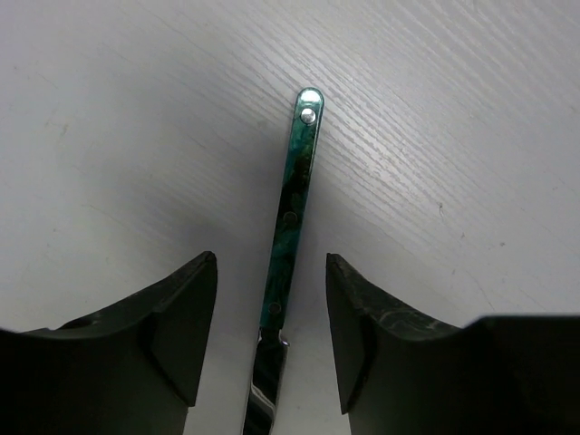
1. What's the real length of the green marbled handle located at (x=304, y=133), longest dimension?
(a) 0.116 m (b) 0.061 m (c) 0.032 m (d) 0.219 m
(a) 0.116 m
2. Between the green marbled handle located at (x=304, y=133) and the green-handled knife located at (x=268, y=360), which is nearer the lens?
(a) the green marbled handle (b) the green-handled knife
(a) the green marbled handle
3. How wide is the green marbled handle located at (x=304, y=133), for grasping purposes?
0.012 m
